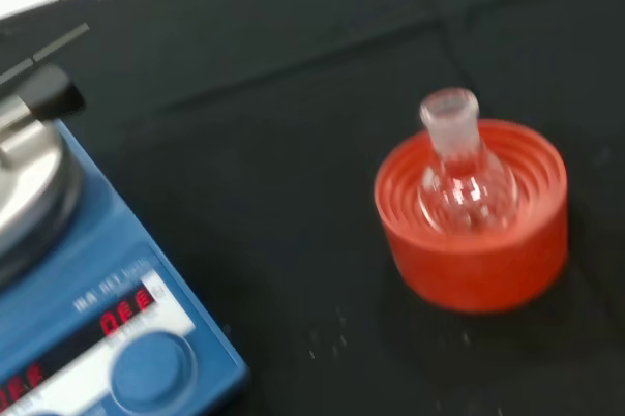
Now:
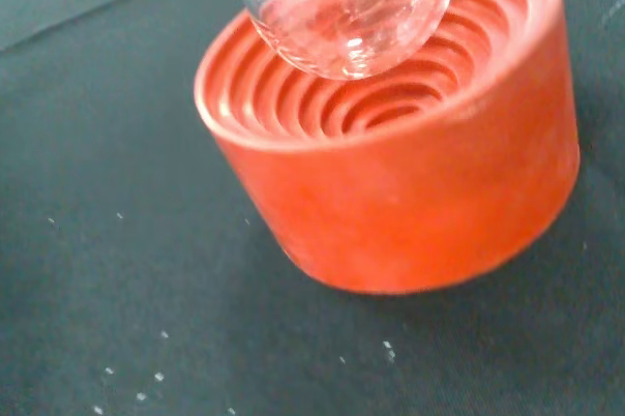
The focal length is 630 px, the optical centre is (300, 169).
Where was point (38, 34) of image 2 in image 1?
[197, 80]
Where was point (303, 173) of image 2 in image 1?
[437, 258]
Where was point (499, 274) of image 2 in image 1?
[521, 309]
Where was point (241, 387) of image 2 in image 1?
[389, 350]
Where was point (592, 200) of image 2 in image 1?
[570, 276]
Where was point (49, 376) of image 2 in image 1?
[278, 333]
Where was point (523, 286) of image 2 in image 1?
[532, 317]
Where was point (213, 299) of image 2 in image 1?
[367, 302]
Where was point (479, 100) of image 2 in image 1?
[524, 239]
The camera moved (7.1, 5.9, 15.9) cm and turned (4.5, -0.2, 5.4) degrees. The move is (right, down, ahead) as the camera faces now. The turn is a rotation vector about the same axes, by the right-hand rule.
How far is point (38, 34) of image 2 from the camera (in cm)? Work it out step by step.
Match in image 1: (197, 80)
Lens distortion: small
With the camera's turn undone = (197, 80) rotated by (-4.5, 0.2, -5.4) degrees = (194, 140)
Disparity in x = 194 − 38 = 156 px
Pixels from centre = 194 − 300 = -106 px
Depth = (focal length × move right − pixels from centre × move ahead) ÷ disparity = (630 × 7.1 − (-106) × 15.9) ÷ 156 = (4473 − (-1685.4)) ÷ 156 = 6158.4 ÷ 156 = 39.5 cm
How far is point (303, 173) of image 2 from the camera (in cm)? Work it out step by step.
Match in image 1: (437, 258)
Lens distortion: small
With the camera's turn undone = (437, 258) rotated by (-4.5, 0.2, -5.4) degrees = (451, 295)
Disparity in x = 451 − 303 = 148 px
Pixels from centre = 451 − 300 = 151 px
Depth = (focal length × move right − pixels from centre × move ahead) ÷ disparity = (630 × 7.1 − 151 × 15.9) ÷ 148 = (4473 − 2400.9) ÷ 148 = 2072.1 ÷ 148 = 14.0 cm
